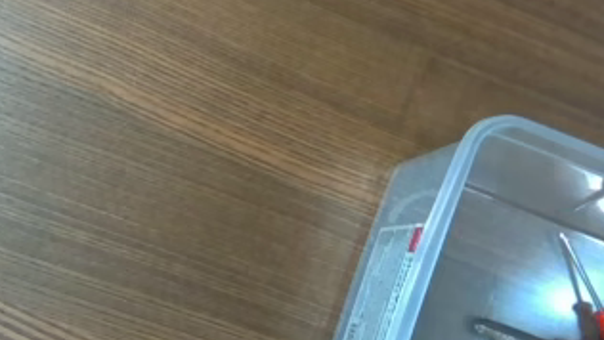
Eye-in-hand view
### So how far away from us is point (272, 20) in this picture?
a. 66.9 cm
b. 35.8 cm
b. 35.8 cm

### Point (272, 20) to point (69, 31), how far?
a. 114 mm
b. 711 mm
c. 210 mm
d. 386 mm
a. 114 mm

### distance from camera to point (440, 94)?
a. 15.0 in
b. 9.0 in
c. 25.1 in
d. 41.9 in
a. 15.0 in

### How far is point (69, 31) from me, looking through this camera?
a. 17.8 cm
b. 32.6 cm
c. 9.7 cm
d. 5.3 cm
b. 32.6 cm

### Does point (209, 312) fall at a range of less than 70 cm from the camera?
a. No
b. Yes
b. Yes

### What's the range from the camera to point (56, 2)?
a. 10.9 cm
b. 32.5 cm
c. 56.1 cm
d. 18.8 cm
b. 32.5 cm

